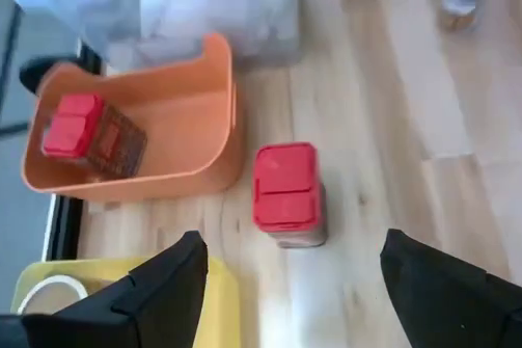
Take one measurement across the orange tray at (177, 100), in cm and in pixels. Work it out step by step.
True size ≈ 20.9 cm
Opposite edges: (27, 145), (238, 108)
Size in the image = √((238 - 27)² + (145 - 108)²) = 214 px
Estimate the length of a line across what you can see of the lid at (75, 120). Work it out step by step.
True size ≈ 6.4 cm
Opposite edges: (61, 156), (86, 94)
Size in the image = √((86 - 61)² + (156 - 94)²) = 67 px
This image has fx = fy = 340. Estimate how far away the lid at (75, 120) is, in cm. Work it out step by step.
Depth = focal length × true size / size in the image = 340 × 6.4 / 67 = 32.5 cm
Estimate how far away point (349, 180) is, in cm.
31.8
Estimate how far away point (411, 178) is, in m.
0.304
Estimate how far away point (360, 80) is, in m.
0.351
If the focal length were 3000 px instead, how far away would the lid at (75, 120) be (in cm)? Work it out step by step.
Depth = focal length × true size / size in the image = 3000 × 6.4 / 67 = 286.6 cm
